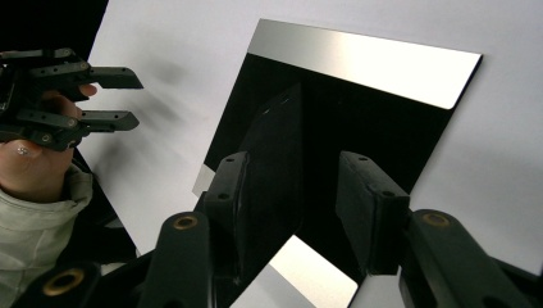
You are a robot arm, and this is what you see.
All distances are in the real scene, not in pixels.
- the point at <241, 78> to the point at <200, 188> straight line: 10.1 centimeters
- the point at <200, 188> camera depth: 24.8 centimeters
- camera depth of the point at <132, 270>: 6.3 centimeters
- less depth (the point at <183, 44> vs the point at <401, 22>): the point at <401, 22>
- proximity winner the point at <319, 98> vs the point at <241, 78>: the point at <319, 98>
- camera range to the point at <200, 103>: 26.9 centimeters
